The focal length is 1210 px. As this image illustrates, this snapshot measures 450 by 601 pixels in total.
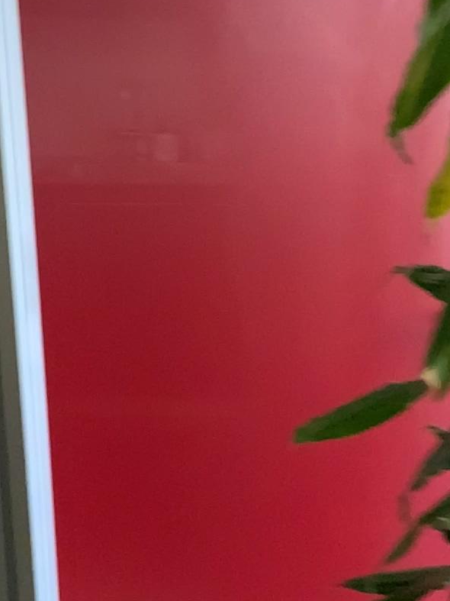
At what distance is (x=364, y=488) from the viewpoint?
2037 mm

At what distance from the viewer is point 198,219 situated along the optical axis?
1.81m

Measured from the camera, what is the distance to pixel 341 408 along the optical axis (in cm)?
110

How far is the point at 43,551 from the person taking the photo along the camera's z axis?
1.84 metres

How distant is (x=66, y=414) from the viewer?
5.97 feet

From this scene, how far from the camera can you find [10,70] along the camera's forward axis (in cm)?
154

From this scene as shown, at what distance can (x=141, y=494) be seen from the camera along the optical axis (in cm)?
189

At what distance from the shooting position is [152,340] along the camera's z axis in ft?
6.03

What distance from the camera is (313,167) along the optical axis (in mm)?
1859
